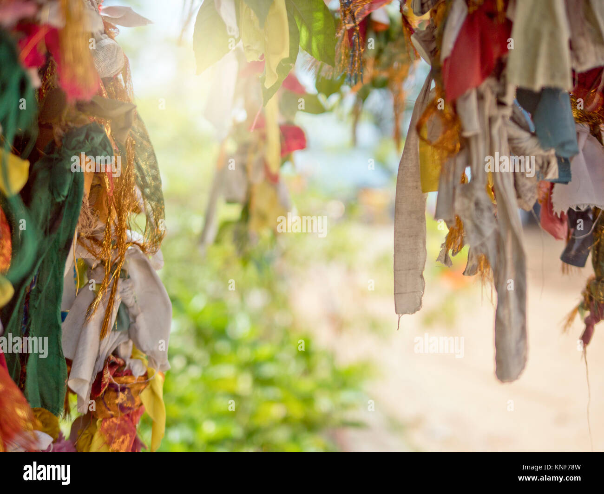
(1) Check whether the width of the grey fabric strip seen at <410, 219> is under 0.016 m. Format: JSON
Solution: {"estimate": false}
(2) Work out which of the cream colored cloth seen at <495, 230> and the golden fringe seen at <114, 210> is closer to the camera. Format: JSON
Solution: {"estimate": "cream colored cloth"}
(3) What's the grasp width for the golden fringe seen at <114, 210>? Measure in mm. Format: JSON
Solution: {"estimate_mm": 67}
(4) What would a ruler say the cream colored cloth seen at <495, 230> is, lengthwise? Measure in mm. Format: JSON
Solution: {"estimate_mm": 332}
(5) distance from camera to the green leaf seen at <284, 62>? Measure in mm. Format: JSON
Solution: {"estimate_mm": 807}
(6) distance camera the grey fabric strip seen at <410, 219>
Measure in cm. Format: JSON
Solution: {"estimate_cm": 80.2}
